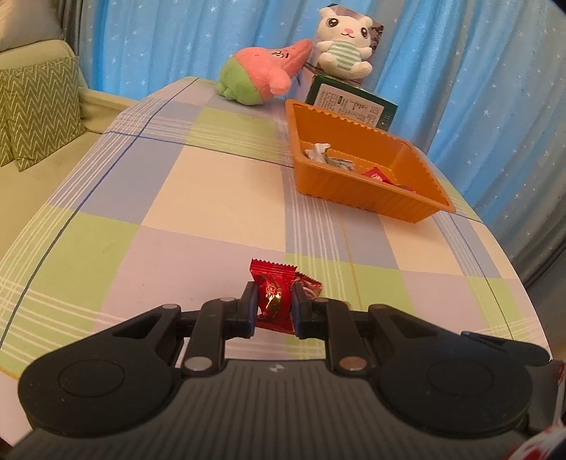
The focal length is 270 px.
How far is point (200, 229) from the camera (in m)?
0.256
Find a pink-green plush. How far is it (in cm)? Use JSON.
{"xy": [262, 73], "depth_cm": 50.1}
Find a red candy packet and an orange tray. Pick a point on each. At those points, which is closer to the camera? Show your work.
Red candy packet: pixel (274, 295), depth ≈ 14.6 cm
Orange tray: pixel (417, 166), depth ≈ 43.6 cm
Depths: 14.6 < 43.6
Closer to the camera: red candy packet
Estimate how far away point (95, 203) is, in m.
0.232
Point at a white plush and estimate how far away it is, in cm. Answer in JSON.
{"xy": [345, 42], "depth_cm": 45.1}
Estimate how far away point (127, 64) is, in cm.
89.0
